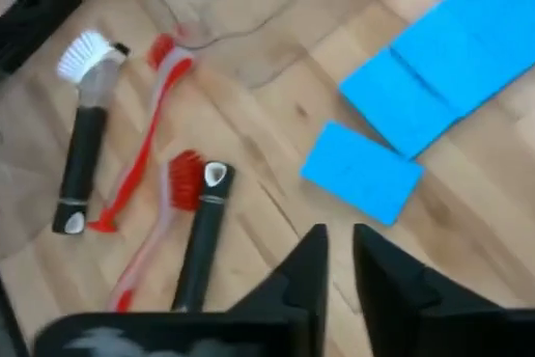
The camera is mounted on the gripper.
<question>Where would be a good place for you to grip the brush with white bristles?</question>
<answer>Around its black handle</answer>
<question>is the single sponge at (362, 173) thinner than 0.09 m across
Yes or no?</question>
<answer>yes</answer>
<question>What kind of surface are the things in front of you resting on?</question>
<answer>They are resting on a light brown wooden surface.</answer>
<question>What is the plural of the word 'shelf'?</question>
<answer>The plural of 'shelf' is 'shelves'.</answer>
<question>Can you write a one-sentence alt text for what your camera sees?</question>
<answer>A robot gripper hovers over several scrubbing brushes and some flat, bright blue rectangular pieces.</answer>
